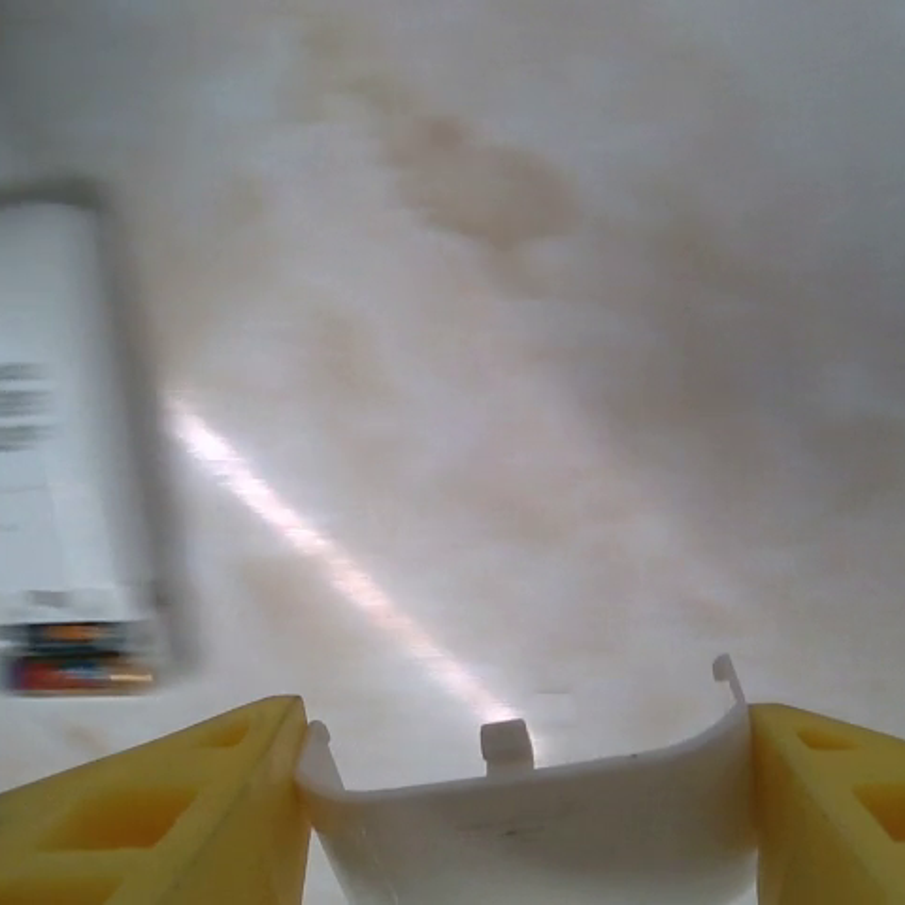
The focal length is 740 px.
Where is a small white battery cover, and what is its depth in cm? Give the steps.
Location: (528, 813)
Edge pixels: (322, 846), (748, 775)
Apparent span = √((748 - 322)² + (846 - 775)²) = 432 px
Physical span ≈ 5.1 cm
Depth = focal length · physical span / apparent span = 740 · 5.1 / 432 = 8.7 cm
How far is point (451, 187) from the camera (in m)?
0.173
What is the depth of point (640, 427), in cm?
17.7
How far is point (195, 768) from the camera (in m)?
0.073
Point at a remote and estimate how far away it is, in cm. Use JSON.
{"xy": [38, 491], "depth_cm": 18.1}
